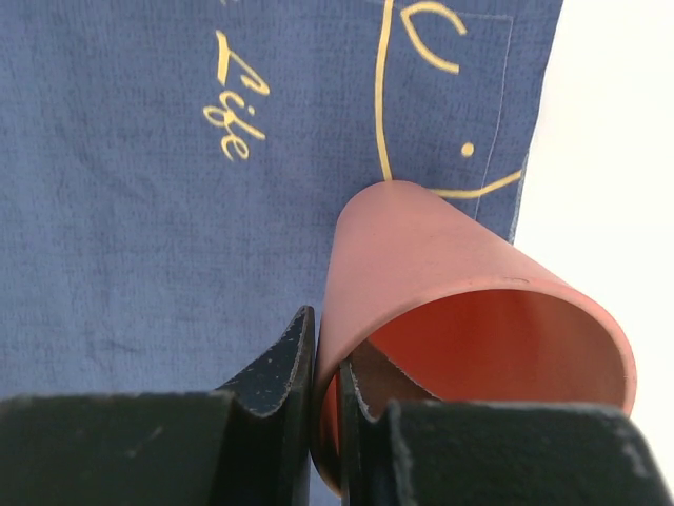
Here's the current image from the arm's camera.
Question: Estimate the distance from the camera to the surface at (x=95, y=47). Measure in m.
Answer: 0.201 m

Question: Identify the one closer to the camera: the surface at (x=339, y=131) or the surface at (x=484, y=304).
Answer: the surface at (x=484, y=304)

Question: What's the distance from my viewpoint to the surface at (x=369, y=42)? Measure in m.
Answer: 0.199 m

